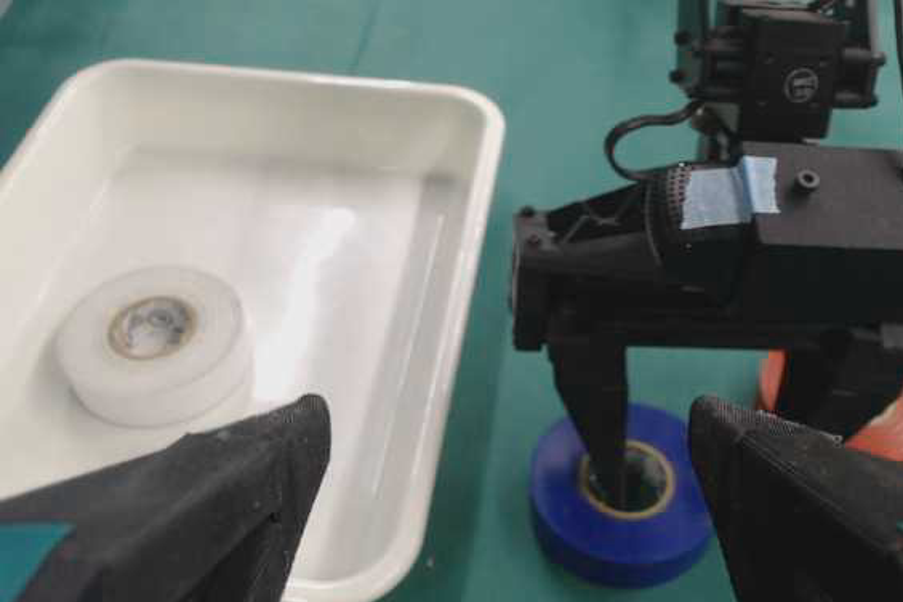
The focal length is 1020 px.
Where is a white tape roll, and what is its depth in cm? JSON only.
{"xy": [154, 348], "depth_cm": 42.9}
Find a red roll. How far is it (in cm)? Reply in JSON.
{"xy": [898, 436], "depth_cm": 40.5}
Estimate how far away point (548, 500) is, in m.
0.385
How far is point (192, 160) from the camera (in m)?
0.536
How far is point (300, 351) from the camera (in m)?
0.453
